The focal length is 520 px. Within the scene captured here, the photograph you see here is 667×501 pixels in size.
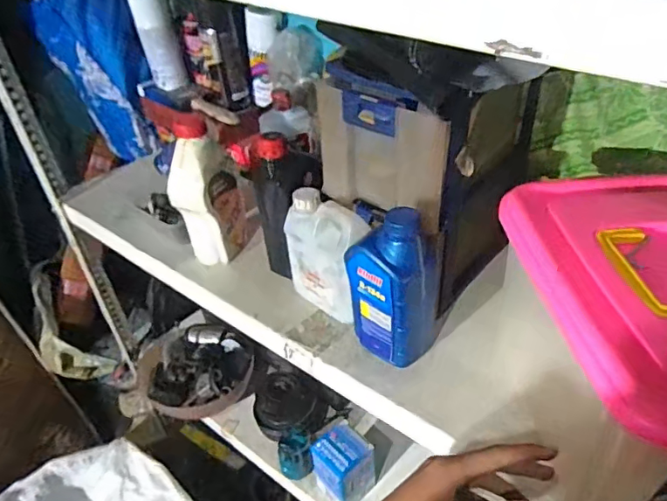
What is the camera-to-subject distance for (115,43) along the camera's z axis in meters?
1.147

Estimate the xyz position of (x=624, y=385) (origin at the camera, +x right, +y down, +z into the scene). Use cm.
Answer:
(21.6, 10.0, 35.4)

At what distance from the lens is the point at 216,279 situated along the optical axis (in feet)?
2.835

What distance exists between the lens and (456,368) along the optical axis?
0.656 metres

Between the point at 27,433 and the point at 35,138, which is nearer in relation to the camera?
the point at 35,138

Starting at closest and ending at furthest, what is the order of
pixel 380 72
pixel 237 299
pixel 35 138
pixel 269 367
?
1. pixel 380 72
2. pixel 237 299
3. pixel 35 138
4. pixel 269 367

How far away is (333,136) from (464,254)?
9.99 inches

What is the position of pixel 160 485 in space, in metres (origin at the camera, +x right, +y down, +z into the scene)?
(-0.354, 0.493, 1.100)

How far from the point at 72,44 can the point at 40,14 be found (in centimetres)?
16.9

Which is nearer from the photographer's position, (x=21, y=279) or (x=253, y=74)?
(x=253, y=74)

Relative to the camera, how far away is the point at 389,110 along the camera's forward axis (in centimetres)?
56.7

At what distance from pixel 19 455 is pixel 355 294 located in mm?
1216

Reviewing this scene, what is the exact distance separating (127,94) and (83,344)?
0.686 meters

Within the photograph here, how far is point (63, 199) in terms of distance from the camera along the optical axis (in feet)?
3.402

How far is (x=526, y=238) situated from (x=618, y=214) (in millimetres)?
112

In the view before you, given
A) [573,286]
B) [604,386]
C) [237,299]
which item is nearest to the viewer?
[604,386]

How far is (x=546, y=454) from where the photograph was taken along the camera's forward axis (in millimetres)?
386

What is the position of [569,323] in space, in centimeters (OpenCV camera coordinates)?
(19.6, 6.0, 40.5)

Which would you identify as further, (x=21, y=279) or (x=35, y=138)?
(x=21, y=279)

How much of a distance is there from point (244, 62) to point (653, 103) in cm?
69.7

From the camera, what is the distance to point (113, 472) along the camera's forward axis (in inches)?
44.47

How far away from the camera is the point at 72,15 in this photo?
110.6 centimetres

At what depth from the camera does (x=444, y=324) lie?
0.719m
